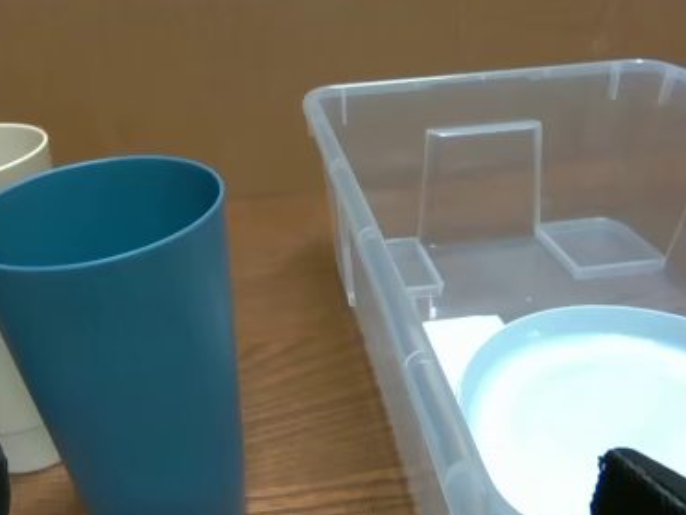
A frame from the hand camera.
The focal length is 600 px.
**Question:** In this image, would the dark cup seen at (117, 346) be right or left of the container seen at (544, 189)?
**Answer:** Left.

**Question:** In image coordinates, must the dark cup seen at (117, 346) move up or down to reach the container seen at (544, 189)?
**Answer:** Up.

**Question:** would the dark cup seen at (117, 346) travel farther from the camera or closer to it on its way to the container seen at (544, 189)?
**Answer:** Farther.

